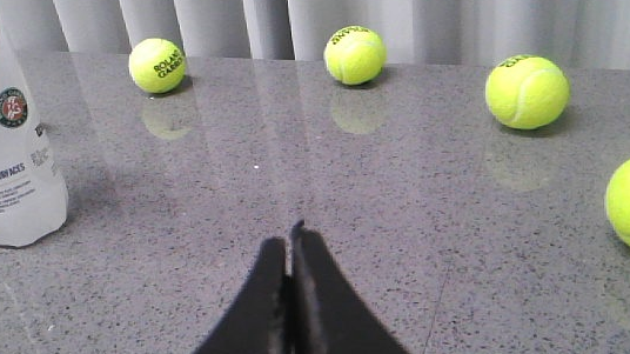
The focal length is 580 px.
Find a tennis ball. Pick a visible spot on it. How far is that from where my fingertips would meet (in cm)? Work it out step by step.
Where the fingertips would meet: at (296, 278), depth ≈ 11.7 cm
Tennis ball: at (527, 92), depth ≈ 49.0 cm
Ahead = object depth - fingertip depth = 49.0 - 11.7 = 37.3 cm
Right of the fingertips ≈ 20.4 cm
Down from the fingertips ≈ -5.5 cm
Distance = √(ahead² + right² + down²) = √(37.3² + 20.4² + (-5.5)²) = 42.9 cm
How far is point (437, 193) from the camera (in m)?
0.458
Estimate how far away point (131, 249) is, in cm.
44.8
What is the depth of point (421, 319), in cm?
34.8
